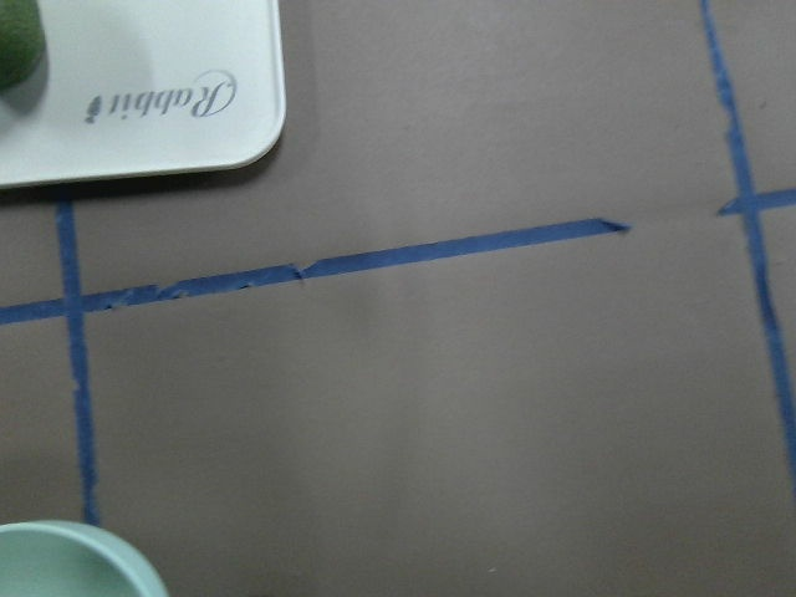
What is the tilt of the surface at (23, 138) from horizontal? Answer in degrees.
3
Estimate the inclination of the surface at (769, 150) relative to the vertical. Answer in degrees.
90
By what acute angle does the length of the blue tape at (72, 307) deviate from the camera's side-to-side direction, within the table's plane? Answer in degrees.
82
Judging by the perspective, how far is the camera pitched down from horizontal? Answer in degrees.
85
